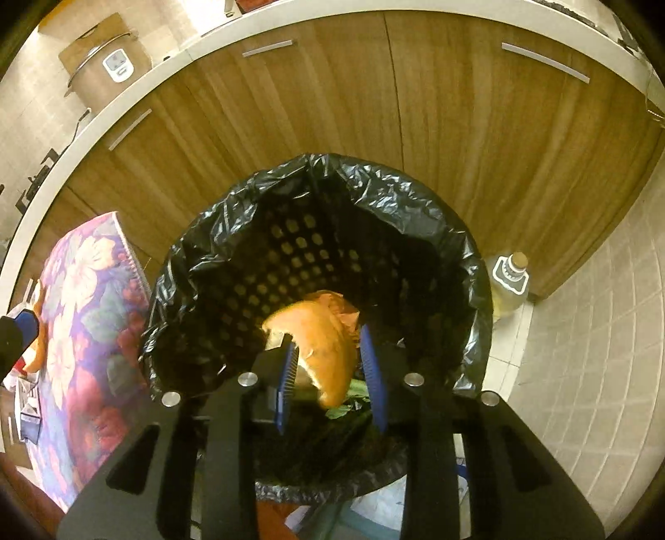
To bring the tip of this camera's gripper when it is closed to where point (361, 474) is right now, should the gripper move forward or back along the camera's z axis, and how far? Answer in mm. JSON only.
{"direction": "back", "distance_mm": 27}

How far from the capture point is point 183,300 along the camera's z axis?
21.2cm

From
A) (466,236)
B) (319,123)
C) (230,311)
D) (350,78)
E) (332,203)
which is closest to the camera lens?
(466,236)

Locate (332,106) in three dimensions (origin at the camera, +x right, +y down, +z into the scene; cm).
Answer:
(0.1, -34.5, 45.8)

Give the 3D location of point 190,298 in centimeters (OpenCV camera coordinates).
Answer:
(-13.6, 2.7, 22.1)

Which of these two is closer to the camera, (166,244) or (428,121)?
(428,121)

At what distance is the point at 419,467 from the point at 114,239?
296mm

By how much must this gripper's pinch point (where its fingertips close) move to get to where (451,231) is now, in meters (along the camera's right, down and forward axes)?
(0.076, -0.061, 0.022)

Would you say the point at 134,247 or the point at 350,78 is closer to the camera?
the point at 350,78

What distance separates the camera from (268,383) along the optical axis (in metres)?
0.08

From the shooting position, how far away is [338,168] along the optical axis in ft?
0.69

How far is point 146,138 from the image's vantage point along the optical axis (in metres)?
0.45

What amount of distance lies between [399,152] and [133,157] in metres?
0.64

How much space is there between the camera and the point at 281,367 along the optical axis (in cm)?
8.5

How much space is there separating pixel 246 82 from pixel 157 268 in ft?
1.83

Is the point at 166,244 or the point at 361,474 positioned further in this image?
the point at 166,244

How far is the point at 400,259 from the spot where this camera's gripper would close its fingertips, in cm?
10.3

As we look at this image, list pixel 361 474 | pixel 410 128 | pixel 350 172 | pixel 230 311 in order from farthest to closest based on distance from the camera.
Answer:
pixel 410 128 → pixel 230 311 → pixel 350 172 → pixel 361 474

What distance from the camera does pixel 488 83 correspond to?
10.03 inches

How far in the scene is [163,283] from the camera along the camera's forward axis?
0.20 m

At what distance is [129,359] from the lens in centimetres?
15.1

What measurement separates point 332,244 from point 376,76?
1.079 feet

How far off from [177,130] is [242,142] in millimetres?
239

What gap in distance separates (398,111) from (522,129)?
0.23 meters

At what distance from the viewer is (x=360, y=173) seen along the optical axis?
0.20m

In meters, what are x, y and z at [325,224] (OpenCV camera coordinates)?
(-0.006, -0.047, 0.260)

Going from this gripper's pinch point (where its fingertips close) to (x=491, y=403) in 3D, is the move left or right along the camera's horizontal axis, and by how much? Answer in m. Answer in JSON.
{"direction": "right", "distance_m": 0.050}
